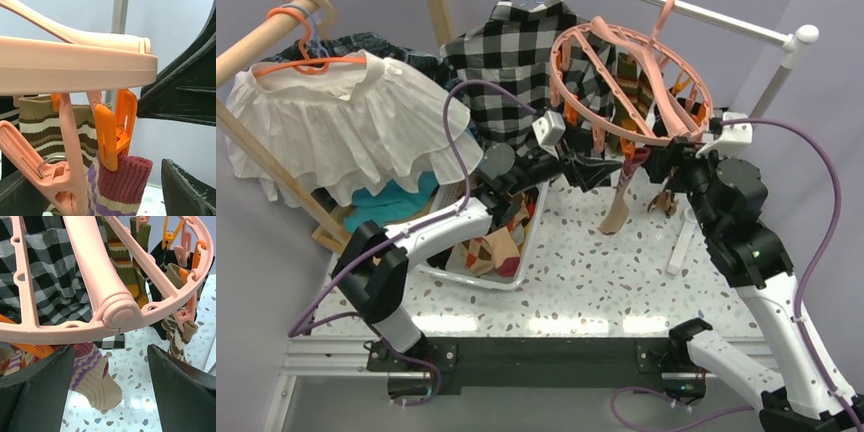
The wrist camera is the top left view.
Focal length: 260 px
Estimate how far from the lens the spot at (193, 196) is. (in cm)
=> ~8.8 cm
What depth does the camera see the spot at (201, 162) at, in cm?
=> ~65.7 cm
What is the distance between the spot at (204, 212) and the spot at (128, 186), measured point to point, in cm?
=> ~9.9 cm
Of the two, the spot at (211, 68) and the spot at (156, 189), which one is farther back?
=> The spot at (156, 189)
What's the z-distance of the spot at (128, 186) from the camera, in cm?
=> ~17.0 cm
how far away is the spot at (129, 203) from the camera in this shot
(in cm)
=> ~17.4 cm
Tell me the distance between the camera and the spot at (204, 212). (in cm)
=> ~7.4 cm
